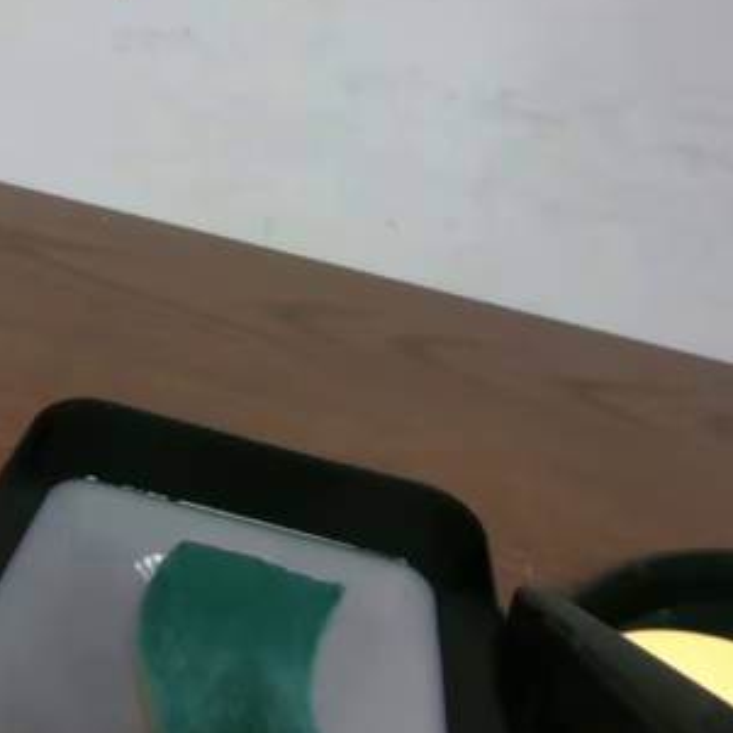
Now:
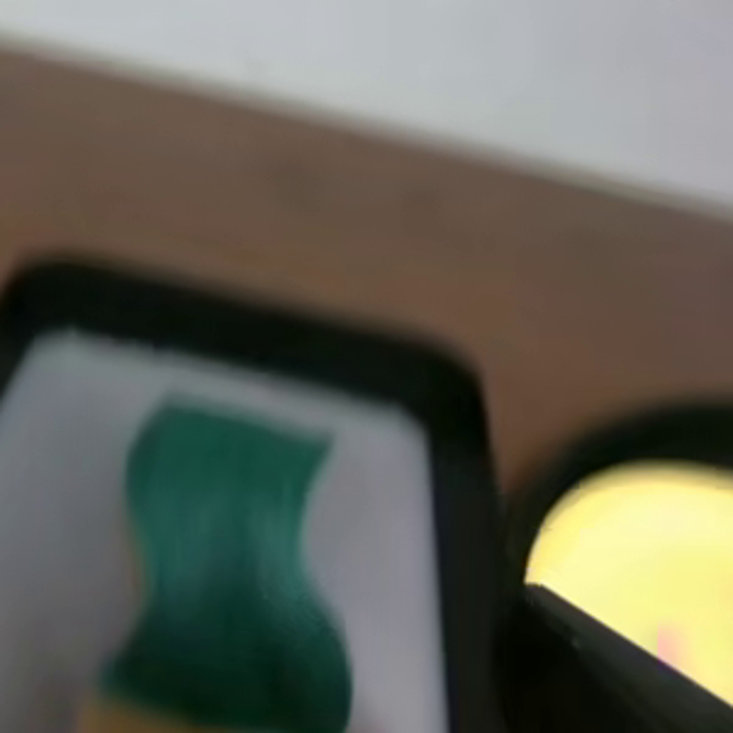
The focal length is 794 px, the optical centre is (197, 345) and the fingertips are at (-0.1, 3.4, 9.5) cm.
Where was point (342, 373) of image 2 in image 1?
[349, 524]
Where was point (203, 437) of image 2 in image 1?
[217, 573]
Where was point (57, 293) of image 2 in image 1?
[77, 434]
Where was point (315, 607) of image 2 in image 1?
out of view
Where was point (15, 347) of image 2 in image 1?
[38, 486]
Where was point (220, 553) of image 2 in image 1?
[231, 696]
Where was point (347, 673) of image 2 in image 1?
out of view
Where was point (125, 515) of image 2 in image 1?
[137, 657]
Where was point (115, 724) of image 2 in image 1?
out of view
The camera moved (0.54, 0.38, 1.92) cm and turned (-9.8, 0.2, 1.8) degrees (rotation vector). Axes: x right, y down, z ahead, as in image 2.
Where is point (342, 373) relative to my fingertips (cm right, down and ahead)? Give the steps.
Same point in image 1: (349, 524)
Lens distortion: small
Without the rotation = (349, 524) rotated by (9.8, -0.2, -1.8) degrees = (346, 381)
Parallax in y = 381 - 373 = 8 px, too small to triangulate
Depth ≈ 33.3 cm
Right of the camera = (x - centre x) × depth / focal length = (342 - 197) × 33.3 / 794 = 6.1 cm
Down from the camera = (y - centre y) × depth / focal length = (373 - 345) × 33.3 / 794 = 1.2 cm
Offset = (right, down, depth) - fingertips = (6.1, 1.2, 33.3) - (-0.1, 3.4, 9.5) = (6.2, -2.2, 23.8) cm
Would closing now pinch that exact spot? no
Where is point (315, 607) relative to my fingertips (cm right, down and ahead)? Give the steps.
Same point in image 1: out of view, so can't triangulate
Depth ≈ 23.5 cm
Right of the camera = (x - centre x) × depth / focal length = (315 - 197) × 23.5 / 794 = 3.5 cm
Down from the camera = (y - centre y) × depth / focal length = (607 - 345) × 23.5 / 794 = 7.8 cm
Offset = (right, down, depth) - fingertips = (3.5, 7.8, 23.5) - (-0.1, 3.4, 9.5) = (3.6, 4.4, 14.0) cm
Would closing now pinch that exact spot? no
